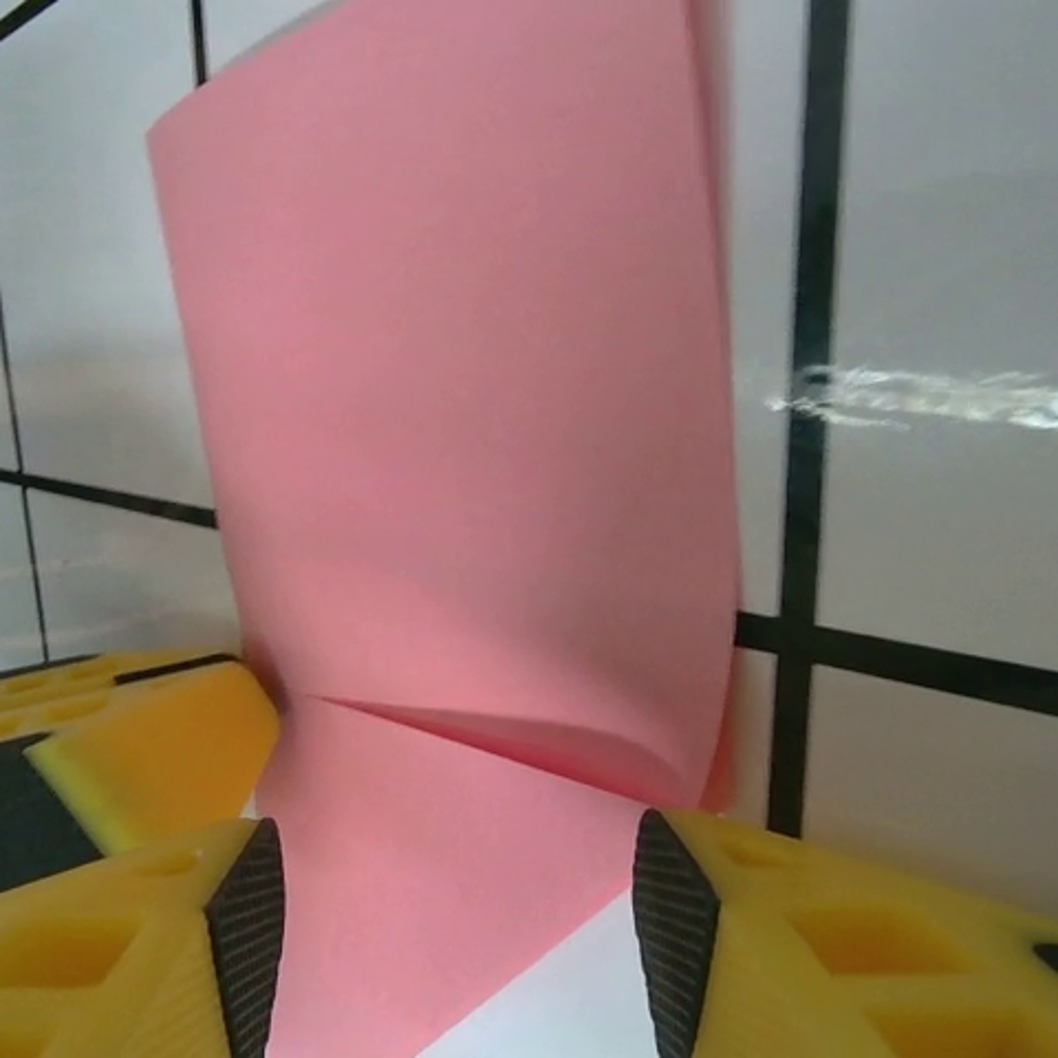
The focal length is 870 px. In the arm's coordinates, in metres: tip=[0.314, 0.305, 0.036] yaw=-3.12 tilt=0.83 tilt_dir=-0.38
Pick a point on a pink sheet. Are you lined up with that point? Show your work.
Pink sheet: pixel (437, 214)
Spot straight below the gripper: (591, 786)
Error right in the picture ≈ -0.021 m
Error up in the picture ≈ 0.071 m
Picture right, in the arm's axes = (cos(yaw), sin(yaw)) = (cos(-3.12), sin(-3.12)) = (-1.000, -0.022)
Picture up, in the arm's axes = (-sin(yaw), cos(yaw)) = (0.022, -1.000)
Move = error right · picture right + error up · picture up = -0.021 · (-1.000, -0.022) + 0.071 · (0.022, -1.000) = (0.023, -0.071) m
Target = tip + move = (0.314, 0.305) + (0.023, -0.071) = (0.337, 0.234) m
Length of the move = √(0.023² + (-0.071)²) = 0.075 m
Lined up (within 0.02 m)? 0.075 ≥ 0.02, so no
